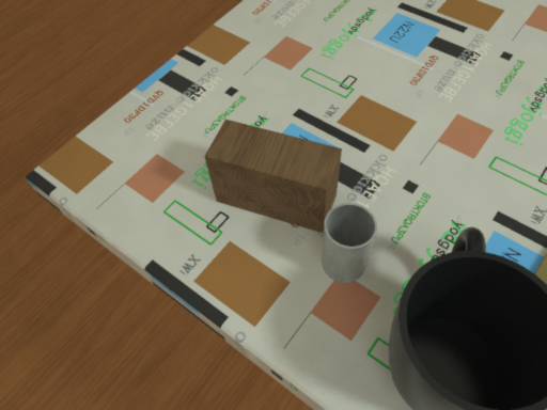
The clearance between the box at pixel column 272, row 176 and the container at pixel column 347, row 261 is 0.4 in.
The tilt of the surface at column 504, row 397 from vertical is 9 deg.
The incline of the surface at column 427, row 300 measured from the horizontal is 83 deg.
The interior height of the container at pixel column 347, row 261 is 1.8 in.
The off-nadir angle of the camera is 33 deg.
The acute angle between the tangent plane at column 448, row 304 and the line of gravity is 9 deg.
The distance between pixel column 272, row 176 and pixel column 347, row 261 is 2.7 in.
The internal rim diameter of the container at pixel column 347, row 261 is 1.1 in.
